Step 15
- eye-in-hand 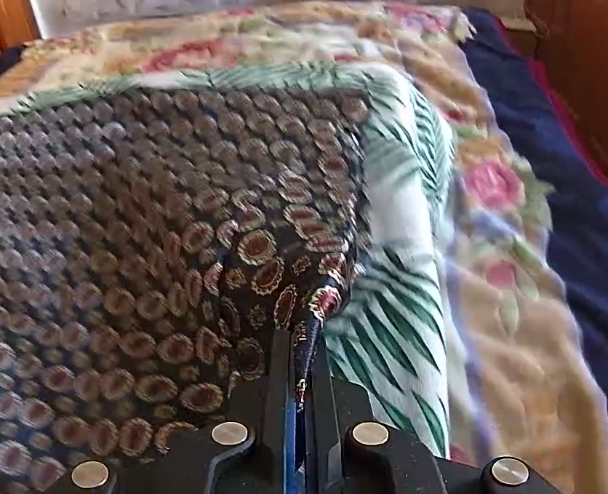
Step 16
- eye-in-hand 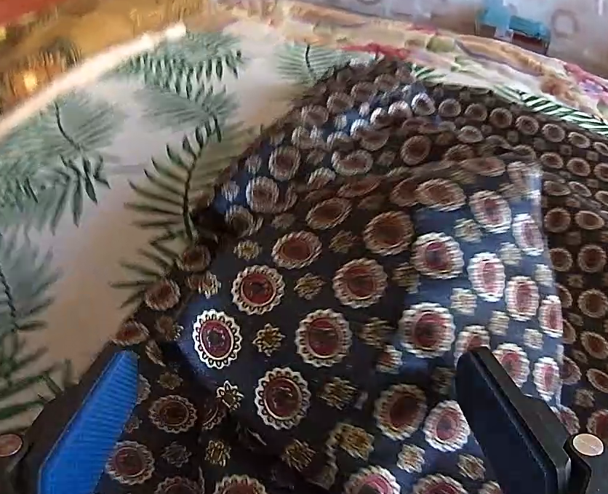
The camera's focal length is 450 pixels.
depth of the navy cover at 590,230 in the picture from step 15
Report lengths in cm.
Approx. 57.1 cm
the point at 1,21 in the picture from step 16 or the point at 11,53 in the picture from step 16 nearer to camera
The point at 11,53 in the picture from step 16
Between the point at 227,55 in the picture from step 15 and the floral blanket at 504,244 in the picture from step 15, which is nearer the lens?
The floral blanket at 504,244 in the picture from step 15
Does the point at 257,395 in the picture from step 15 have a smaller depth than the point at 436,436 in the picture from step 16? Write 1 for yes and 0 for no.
1
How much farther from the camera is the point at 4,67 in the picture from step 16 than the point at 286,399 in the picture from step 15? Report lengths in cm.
21.3 cm
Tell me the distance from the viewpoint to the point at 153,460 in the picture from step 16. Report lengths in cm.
Approx. 13.1 cm
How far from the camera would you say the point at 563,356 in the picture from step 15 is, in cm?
Approx. 44.9 cm
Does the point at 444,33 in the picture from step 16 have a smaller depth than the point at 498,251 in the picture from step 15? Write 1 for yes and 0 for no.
0
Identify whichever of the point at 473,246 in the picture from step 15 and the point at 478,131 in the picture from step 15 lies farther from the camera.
The point at 478,131 in the picture from step 15
